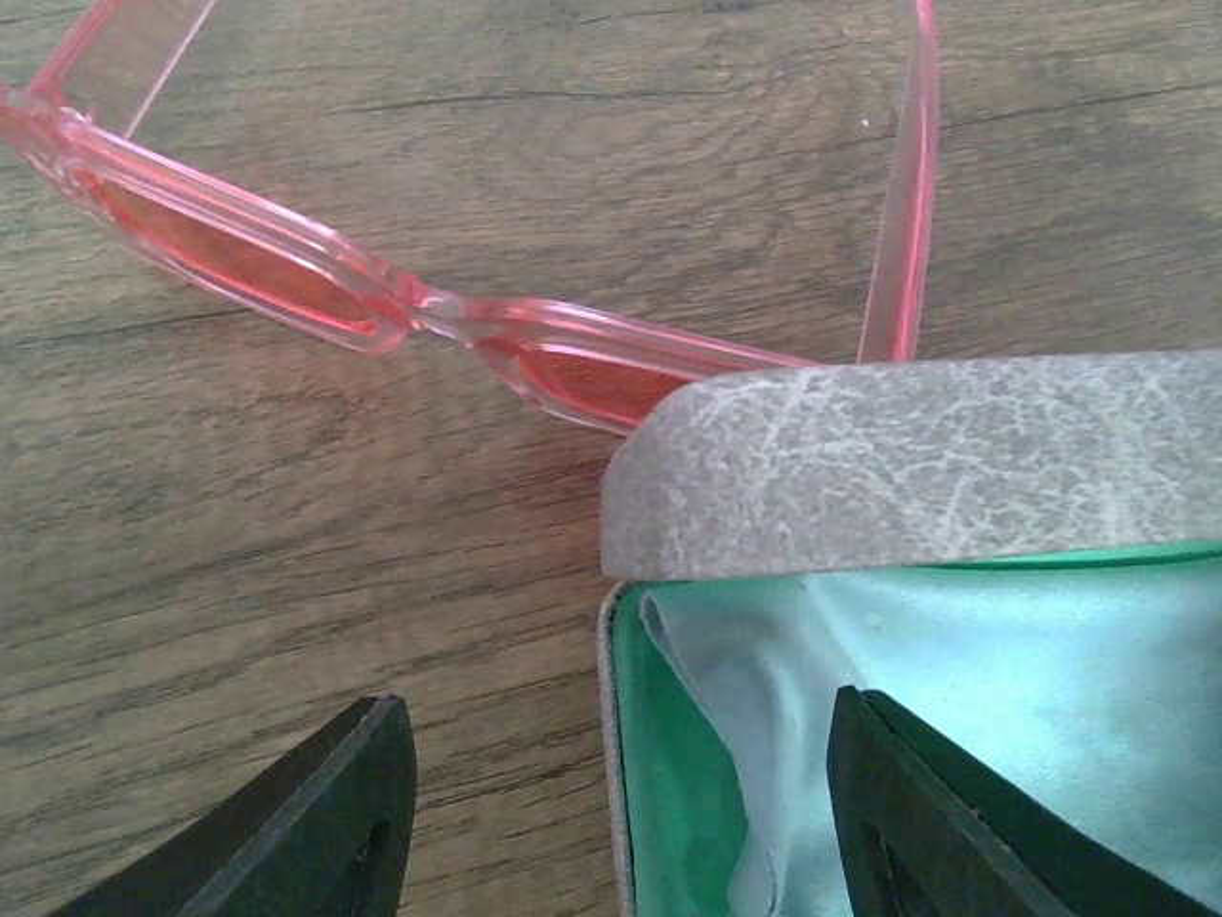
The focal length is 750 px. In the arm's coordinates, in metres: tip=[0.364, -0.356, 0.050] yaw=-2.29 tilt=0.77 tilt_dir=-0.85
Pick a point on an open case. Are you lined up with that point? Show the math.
Open case: at (917, 469)
Going straight down, the gripper lands at: (597, 732)
Gap right in the image ≈ 0.017 m
Gap up in the image ≈ 0.020 m
Image right, in the arm's axes = (cos(yaw), sin(yaw)) = (cos(-2.29), sin(-2.29)) = (-0.659, -0.752)
Image up, in the arm's axes = (-sin(yaw), cos(yaw)) = (0.752, -0.659)
Move = gap right × image right + gap up × image up = 0.017 × (-0.659, -0.752) + 0.020 × (0.752, -0.659) = (0.004, -0.026) m
Goal = tip + move = (0.364, -0.356) + (0.004, -0.026) = (0.368, -0.382) m
Length of the move = √(0.004² + (-0.026)²) = 0.026 m
Lined up (within 0.02 m)? 0.026 ≥ 0.02, so no
